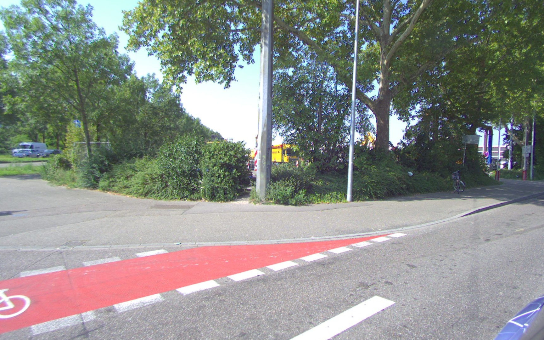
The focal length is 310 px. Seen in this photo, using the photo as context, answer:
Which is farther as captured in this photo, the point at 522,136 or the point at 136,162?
the point at 522,136

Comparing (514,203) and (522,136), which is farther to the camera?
(522,136)

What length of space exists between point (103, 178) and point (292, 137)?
7851 mm

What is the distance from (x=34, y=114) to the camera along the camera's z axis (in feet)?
87.5

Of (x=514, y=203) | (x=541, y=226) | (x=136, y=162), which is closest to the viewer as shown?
(x=541, y=226)

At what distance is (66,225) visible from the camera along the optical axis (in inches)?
273

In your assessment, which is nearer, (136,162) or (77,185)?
(136,162)

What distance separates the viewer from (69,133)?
16744 mm

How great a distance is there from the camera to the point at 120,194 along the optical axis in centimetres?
1141

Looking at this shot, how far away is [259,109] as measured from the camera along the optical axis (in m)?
10.4

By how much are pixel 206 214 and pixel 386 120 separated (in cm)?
1027

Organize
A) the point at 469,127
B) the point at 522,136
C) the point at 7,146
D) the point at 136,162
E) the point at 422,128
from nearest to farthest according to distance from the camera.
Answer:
1. the point at 136,162
2. the point at 422,128
3. the point at 469,127
4. the point at 522,136
5. the point at 7,146

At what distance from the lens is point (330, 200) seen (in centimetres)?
1095

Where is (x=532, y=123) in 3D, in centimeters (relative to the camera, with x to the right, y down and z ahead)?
(2908, -502, 3514)

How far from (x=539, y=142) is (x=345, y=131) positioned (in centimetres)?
3651

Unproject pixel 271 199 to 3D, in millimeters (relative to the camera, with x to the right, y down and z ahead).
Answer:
(-10, 921, 10308)

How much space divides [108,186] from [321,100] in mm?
9040

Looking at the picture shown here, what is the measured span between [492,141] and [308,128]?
3507cm

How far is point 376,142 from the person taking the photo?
14.5m

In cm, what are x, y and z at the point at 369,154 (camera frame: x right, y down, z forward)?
(419, -63, 1349)

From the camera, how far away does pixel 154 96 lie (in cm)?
3431

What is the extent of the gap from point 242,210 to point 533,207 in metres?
11.0

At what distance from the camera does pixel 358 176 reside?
1262 centimetres
